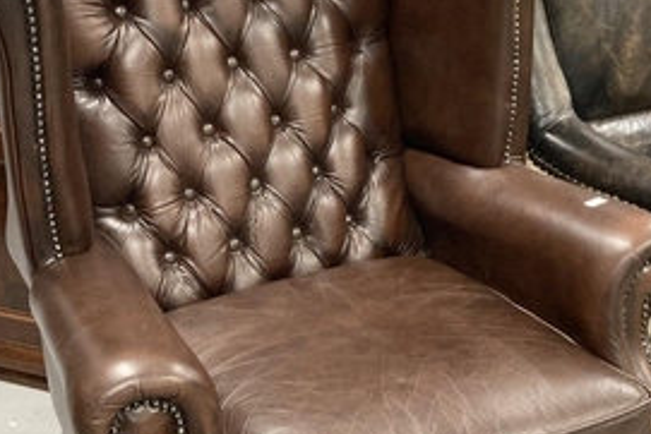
Let me know the depth of the leather back cushion seen at 224,44. (Unit: m) Answer: 1.84 m
What's the distance to the leather seat cushion seen at 402,416 from the camera position, in m? Answer: 1.50 m
